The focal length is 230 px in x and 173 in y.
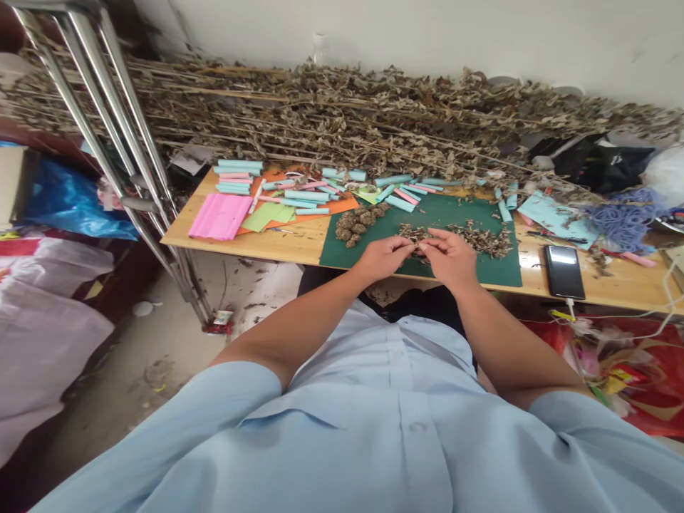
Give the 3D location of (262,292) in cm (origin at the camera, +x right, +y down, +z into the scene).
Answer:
(-39.4, 24.2, 117.0)

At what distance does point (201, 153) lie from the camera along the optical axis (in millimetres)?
624

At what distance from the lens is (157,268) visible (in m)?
1.140

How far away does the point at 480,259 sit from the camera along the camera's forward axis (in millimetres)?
488

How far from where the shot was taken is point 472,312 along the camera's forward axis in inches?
14.05

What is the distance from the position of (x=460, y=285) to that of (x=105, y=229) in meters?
1.060

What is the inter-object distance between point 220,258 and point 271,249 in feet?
2.948

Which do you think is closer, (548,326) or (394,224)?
(394,224)

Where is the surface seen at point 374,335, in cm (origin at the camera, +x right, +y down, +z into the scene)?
(6.4, 19.8, 42.3)

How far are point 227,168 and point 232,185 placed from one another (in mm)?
60

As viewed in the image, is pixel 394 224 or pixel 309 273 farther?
pixel 309 273

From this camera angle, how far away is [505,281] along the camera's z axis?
1.540 feet

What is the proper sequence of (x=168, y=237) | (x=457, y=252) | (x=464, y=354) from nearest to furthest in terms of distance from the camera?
1. (x=457, y=252)
2. (x=464, y=354)
3. (x=168, y=237)

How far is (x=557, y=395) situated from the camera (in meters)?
0.249

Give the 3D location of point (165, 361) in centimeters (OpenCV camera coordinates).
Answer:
(-78.5, 62.1, 107.1)

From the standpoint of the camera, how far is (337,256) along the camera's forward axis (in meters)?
0.492

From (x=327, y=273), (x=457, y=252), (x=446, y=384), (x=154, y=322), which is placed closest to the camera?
(x=446, y=384)

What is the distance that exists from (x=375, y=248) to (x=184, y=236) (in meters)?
0.414

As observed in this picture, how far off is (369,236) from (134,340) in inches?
51.57

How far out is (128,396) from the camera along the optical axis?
1.015 metres

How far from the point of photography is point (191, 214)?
53.7 cm

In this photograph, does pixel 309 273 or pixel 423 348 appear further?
pixel 309 273

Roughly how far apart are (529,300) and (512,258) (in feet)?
3.422
